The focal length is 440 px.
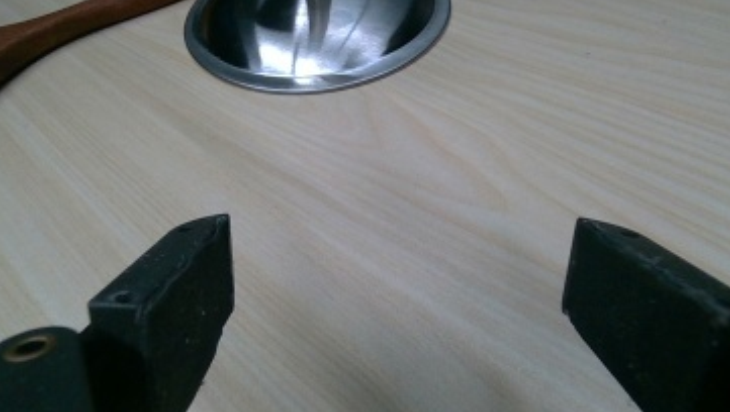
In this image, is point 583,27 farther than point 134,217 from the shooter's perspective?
Yes

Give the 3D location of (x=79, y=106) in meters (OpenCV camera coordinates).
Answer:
(-0.139, -0.049, 0.209)

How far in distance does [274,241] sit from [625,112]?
0.156 m

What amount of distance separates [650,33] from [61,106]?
29.1cm

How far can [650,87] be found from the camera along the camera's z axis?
19.6 cm

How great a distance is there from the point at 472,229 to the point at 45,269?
0.508 feet

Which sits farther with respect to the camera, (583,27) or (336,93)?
(583,27)

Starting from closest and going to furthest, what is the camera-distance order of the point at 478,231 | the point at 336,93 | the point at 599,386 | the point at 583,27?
1. the point at 599,386
2. the point at 478,231
3. the point at 336,93
4. the point at 583,27

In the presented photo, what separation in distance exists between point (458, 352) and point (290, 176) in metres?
0.091

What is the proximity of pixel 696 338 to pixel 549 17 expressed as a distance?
21.2cm

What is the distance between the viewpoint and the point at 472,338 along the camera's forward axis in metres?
0.134

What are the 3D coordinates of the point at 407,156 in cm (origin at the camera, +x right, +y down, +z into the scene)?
(1.7, -2.0, 17.9)

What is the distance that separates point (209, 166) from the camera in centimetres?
18.2

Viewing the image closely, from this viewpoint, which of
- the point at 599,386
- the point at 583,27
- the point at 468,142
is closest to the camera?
the point at 599,386

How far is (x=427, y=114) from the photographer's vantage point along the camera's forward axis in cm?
19.3

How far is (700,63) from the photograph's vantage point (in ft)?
0.666

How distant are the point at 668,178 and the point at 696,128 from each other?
0.033m

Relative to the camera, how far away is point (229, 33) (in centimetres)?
22.9

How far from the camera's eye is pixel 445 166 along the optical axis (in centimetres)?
17.5

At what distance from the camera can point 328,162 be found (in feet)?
0.589

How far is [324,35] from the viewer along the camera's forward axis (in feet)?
0.733

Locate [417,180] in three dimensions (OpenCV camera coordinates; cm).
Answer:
(2.0, -1.0, 17.2)

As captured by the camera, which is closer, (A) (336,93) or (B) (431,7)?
(A) (336,93)
